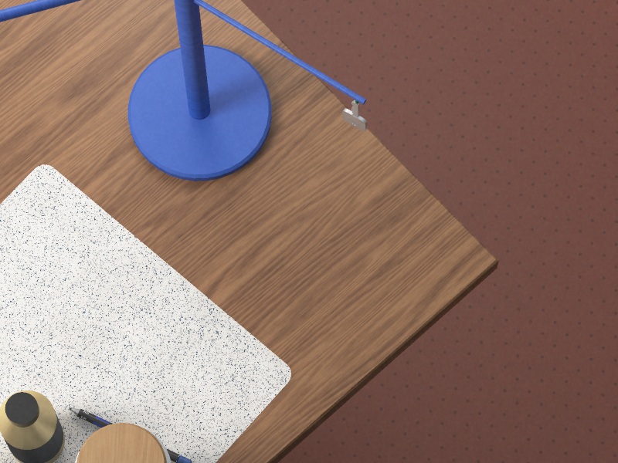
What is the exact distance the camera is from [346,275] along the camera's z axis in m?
2.30

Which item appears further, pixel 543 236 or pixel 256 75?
pixel 543 236

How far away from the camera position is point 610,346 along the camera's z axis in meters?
3.00

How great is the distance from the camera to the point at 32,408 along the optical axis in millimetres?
2122

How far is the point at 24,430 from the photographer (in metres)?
2.14

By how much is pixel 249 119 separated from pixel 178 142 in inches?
2.92

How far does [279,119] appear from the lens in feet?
7.71

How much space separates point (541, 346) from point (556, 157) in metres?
0.26

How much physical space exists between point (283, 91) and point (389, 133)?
746 mm

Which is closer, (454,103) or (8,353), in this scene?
(8,353)

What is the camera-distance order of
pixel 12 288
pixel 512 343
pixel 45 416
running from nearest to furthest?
pixel 45 416 → pixel 12 288 → pixel 512 343

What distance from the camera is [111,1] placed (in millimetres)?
2391

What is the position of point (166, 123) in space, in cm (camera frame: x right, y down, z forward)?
(-14.3, -10.9, 233.3)

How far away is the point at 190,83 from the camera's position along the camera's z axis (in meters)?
2.25

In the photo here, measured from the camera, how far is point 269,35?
7.805 feet

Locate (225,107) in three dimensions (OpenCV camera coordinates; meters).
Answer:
(-0.084, -0.124, 2.339)

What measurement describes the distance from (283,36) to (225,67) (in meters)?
0.79
